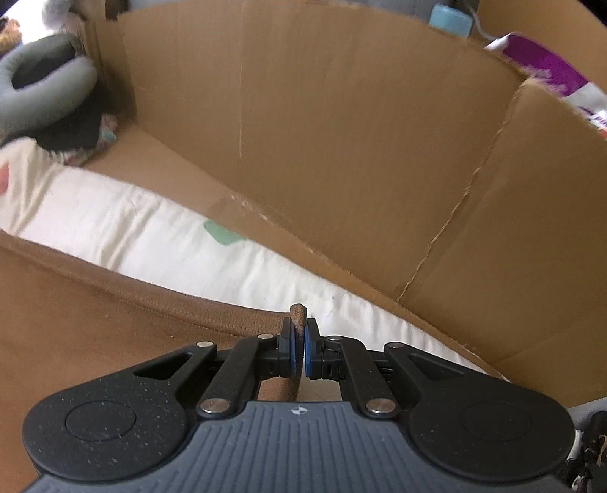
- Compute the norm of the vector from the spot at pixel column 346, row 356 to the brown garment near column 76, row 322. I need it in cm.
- About 20.5 cm, straight-line.
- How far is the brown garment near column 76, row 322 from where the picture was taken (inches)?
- Around 6.4 in.
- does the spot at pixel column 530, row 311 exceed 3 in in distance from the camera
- yes
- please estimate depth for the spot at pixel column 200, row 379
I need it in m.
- 0.071 m or so.
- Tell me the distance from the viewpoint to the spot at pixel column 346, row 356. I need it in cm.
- About 8.5 cm from the camera.
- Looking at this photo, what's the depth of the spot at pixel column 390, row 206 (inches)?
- Roughly 7.4 in.
